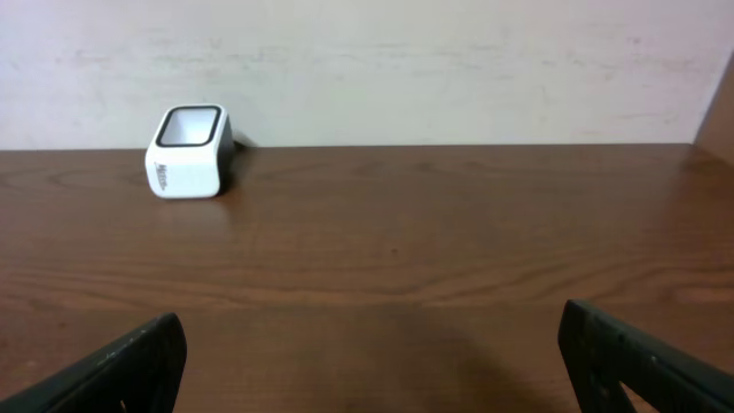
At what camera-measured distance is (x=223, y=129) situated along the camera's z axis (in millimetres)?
473

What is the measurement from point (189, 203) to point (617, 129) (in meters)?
0.65

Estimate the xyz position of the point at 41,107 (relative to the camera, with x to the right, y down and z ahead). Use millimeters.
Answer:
(-488, -148, 559)

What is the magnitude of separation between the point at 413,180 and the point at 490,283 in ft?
0.68

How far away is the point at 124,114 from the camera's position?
22.31 inches

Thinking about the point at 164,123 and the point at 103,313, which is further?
the point at 164,123

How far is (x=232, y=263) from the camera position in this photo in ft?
1.21

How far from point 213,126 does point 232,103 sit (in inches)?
4.36

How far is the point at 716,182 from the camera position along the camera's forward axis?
0.50 m

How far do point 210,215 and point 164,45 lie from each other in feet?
0.86

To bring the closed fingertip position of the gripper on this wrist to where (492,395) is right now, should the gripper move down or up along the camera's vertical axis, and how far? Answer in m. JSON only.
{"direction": "down", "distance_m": 0.094}

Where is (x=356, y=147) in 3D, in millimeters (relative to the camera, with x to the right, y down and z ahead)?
(-12, -94, 606)

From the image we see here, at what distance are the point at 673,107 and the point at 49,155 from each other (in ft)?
3.25

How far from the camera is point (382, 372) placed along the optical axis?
266mm

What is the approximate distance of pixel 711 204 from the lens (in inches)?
17.87

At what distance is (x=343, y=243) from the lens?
1.289 ft

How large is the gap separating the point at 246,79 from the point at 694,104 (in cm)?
68.7

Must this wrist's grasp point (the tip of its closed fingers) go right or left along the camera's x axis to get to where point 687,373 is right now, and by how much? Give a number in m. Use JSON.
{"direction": "right", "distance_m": 0.053}

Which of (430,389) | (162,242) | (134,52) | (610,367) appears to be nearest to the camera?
(610,367)

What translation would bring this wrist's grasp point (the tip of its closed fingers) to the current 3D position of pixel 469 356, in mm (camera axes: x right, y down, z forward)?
(79, 78, 181)

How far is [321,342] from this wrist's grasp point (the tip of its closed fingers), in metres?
0.21

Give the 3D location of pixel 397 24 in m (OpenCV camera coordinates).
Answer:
(0.046, -0.245, 0.504)

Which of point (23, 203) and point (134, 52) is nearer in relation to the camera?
point (23, 203)

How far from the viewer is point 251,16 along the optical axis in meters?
0.50

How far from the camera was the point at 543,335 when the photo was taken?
0.958 feet

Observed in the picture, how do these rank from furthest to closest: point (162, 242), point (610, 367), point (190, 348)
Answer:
point (162, 242)
point (190, 348)
point (610, 367)

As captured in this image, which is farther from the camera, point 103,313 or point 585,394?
point 103,313
